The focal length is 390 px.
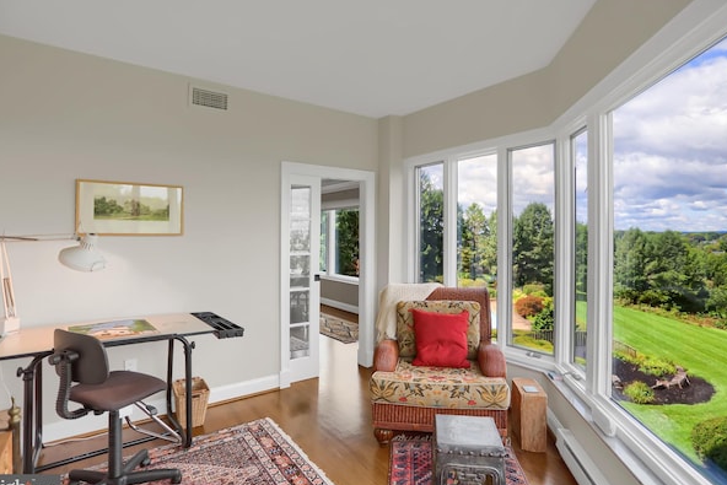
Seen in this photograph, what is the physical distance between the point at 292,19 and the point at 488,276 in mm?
2543

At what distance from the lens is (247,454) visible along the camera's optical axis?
2.47m

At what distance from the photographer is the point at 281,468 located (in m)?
2.34

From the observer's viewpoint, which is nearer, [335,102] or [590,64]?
[590,64]

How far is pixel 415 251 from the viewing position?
409cm

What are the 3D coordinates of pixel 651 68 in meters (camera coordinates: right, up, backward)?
(1.29, 0.78, -1.72)

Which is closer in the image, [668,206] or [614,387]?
[668,206]

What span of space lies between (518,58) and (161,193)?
2.82 m

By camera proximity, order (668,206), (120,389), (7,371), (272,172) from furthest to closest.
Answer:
1. (272,172)
2. (7,371)
3. (120,389)
4. (668,206)

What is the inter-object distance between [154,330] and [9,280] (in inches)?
35.0

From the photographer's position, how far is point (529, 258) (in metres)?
3.16

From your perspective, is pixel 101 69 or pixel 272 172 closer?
pixel 101 69

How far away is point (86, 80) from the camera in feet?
8.83

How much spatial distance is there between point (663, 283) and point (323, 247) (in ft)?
21.1

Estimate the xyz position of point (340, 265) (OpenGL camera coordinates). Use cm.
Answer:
(-44, -45, -758)

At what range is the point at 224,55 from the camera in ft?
8.98

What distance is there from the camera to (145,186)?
115 inches

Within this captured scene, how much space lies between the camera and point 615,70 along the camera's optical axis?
74.7 inches

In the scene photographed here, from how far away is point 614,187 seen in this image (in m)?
2.18

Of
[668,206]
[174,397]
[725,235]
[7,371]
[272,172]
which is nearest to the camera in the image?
[725,235]

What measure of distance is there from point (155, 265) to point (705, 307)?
328cm

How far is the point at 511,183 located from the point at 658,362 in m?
1.84

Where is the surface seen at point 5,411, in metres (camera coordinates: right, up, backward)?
(-2.10, -0.99, -2.31)
